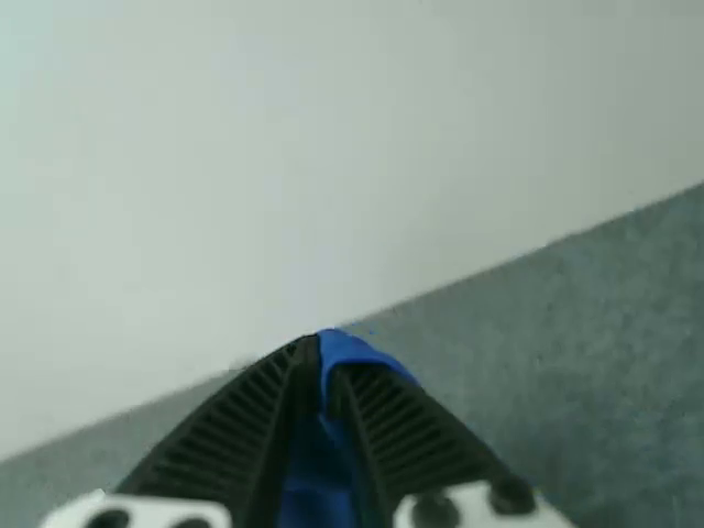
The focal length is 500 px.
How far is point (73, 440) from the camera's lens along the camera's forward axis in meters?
0.617

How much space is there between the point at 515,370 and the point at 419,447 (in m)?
0.444

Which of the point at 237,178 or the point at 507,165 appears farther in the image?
the point at 507,165

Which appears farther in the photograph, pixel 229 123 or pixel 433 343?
pixel 433 343

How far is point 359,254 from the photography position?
1.877 feet

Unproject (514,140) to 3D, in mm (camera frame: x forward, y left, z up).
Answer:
(543, -179, 136)

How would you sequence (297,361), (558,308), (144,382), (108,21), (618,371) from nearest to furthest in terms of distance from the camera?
(297,361)
(108,21)
(618,371)
(558,308)
(144,382)

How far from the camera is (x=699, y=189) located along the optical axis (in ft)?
2.045

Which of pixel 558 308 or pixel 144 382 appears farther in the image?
pixel 144 382

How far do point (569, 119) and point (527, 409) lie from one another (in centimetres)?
31.3

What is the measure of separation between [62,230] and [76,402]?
8.92 inches

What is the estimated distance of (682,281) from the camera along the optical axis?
52.5 centimetres

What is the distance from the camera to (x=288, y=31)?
0.443 metres

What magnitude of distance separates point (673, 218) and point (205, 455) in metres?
0.671

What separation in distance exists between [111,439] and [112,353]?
11.5cm

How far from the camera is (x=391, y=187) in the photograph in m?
0.540

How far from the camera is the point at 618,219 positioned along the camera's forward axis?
2.074 ft

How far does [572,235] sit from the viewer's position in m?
0.627

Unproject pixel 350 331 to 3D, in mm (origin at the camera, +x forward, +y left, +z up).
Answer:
(618, 0, -83)

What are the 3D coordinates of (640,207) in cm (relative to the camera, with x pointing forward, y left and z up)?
(62.7, -36.6, 7.3)

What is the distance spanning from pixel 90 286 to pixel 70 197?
0.327 feet

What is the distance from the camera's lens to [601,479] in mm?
395

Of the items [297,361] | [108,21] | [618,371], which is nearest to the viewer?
[297,361]
